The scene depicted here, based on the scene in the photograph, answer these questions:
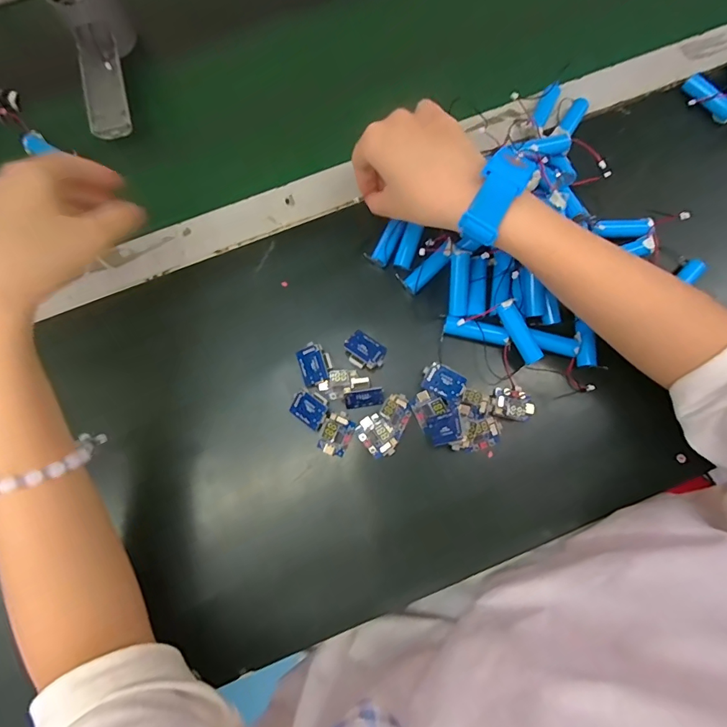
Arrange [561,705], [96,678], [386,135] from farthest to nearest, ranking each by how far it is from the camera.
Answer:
[386,135]
[96,678]
[561,705]

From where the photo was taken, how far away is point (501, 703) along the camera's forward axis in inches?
7.72

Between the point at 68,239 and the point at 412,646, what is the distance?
34.0 centimetres

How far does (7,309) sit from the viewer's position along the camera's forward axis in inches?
8.70

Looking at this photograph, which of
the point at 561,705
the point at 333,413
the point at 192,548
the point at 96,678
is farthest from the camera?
the point at 192,548

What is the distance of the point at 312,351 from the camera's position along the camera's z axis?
34.5 cm

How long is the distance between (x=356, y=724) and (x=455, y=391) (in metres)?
0.212

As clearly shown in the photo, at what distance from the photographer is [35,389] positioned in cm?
24.2

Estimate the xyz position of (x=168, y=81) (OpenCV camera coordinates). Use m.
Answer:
(-0.221, -0.321, 0.502)

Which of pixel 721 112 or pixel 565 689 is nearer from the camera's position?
pixel 565 689

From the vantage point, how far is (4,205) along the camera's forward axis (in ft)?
0.768

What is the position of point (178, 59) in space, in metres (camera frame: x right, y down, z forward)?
(-0.211, -0.345, 0.502)

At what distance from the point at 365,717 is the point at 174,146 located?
58.2cm

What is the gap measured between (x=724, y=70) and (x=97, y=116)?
553mm

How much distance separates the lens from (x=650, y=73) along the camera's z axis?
39.8 cm

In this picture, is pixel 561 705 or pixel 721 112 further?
pixel 721 112

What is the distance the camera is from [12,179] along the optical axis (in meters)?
0.244

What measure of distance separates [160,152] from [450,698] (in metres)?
0.585

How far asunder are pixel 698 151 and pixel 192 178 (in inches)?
21.14

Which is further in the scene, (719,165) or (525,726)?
(719,165)

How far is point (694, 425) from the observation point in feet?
0.980

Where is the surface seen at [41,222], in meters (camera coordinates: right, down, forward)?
(-0.175, -0.077, 0.241)

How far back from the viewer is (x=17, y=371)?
0.231 meters
